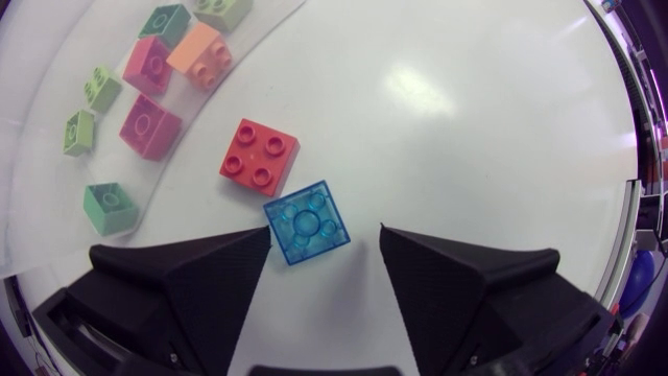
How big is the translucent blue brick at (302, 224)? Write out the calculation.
Physical span ≈ 3.2 cm
Endpoints: (275, 236), (337, 210)
Span in the image = √((337 − 275)² + (236 − 210)²) = 67 px
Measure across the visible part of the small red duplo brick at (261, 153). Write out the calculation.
Physical span ≈ 3.1 cm
Endpoints: (248, 186), (272, 128)
Span in the image = √((272 − 248)² + (186 − 128)²) = 63 px
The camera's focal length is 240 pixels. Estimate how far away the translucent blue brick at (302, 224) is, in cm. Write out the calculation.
Distance from the camera = focal length × physical span / span in the image = 240 × 3.2 / 67 = 11.5 cm
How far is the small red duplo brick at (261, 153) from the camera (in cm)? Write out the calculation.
Distance from the camera = focal length × physical span / span in the image = 240 × 3.1 / 63 = 11.8 cm
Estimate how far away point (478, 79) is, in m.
0.14
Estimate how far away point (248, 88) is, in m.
0.14
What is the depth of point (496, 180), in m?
0.13
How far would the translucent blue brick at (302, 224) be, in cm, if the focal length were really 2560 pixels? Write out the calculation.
Distance from the camera = focal length × physical span / span in the image = 2560 × 3.2 / 67 = 122.3 cm
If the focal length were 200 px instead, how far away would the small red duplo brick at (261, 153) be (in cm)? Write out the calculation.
Distance from the camera = focal length × physical span / span in the image = 200 × 3.1 / 63 = 9.8 cm
